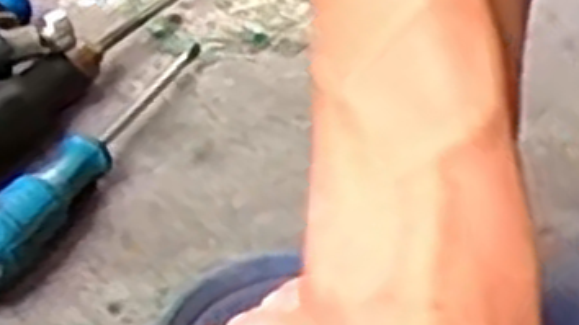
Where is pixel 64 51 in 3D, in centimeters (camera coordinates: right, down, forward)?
(-9.9, -4.9, 52.2)

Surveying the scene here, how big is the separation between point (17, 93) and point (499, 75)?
0.842ft

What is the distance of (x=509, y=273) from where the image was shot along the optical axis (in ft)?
0.931

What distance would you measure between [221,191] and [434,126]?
225mm

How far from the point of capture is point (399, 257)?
283mm

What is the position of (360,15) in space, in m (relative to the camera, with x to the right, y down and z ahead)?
(0.018, -0.038, 0.309)

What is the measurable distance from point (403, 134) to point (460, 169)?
17 millimetres

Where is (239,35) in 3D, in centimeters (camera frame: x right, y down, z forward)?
(-2.6, -6.5, 61.2)

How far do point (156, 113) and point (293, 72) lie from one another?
0.259 feet

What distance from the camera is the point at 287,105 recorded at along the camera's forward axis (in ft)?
1.851

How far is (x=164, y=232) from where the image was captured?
486 mm

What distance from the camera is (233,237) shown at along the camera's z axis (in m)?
0.491

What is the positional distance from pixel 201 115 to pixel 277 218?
76mm

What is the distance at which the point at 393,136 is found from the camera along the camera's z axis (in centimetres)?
29.6

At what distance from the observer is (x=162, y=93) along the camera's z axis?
0.556 metres

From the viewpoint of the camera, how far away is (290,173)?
1.705 feet

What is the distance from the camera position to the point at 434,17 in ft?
0.975

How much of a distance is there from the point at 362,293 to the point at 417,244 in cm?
1.8
